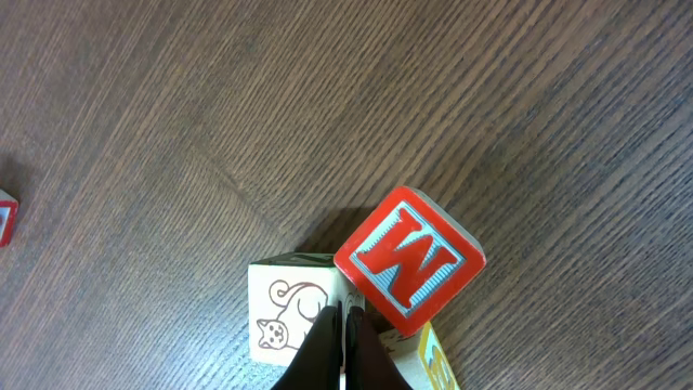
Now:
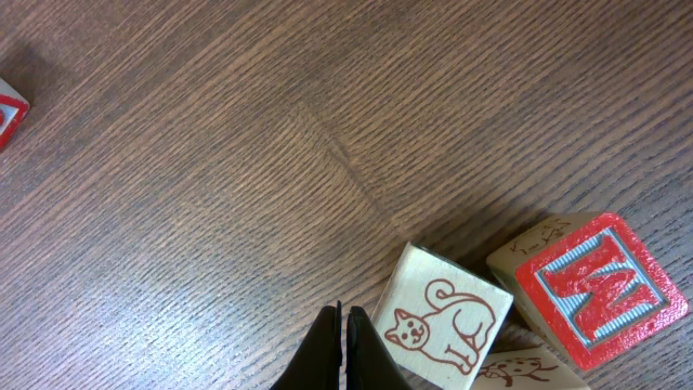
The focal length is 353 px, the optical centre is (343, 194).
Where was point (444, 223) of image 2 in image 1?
[321, 222]
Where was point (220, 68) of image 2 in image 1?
[132, 135]
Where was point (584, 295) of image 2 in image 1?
[396, 267]
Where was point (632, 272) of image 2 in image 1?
[431, 237]
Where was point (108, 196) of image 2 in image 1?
[81, 260]
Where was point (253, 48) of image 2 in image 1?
[151, 111]
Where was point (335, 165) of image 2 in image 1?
[227, 192]
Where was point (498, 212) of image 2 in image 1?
[363, 201]
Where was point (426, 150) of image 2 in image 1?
[293, 160]
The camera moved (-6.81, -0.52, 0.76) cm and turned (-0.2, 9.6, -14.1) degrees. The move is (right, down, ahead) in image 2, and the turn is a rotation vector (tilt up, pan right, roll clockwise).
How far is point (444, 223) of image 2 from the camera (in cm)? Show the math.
Match in image 1: (321, 222)
Lens distortion: small
Corrected for the turn = (321, 222) rotated by (0.2, -9.6, 14.1) degrees = (255, 208)
Disparity in x = 255 - 444 = -189 px
Pixels from centre = 255 - 343 = -88 px
Depth = (focal length * move right - pixels from centre * move ahead) / disparity = (353 * (-6.81) - (-88) * 0.76) / (-189) = (-2403.93 - (-66.88)) / (-189) = -2337.05 / (-189) = 12.4 cm
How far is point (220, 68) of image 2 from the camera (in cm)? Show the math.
Match in image 1: (132, 135)
Lens distortion: small
Corrected for the turn = (132, 135) rotated by (0.2, -9.6, 14.1) degrees = (67, 63)
Disparity in x = 67 - 220 = -153 px
Pixels from centre = 67 - 343 = -276 px
Depth = (focal length * move right - pixels from centre * move ahead) / disparity = (353 * (-6.81) - (-276) * 0.76) / (-153) = (-2403.93 - (-209.76)) / (-153) = -2194.17 / (-153) = 14.3 cm
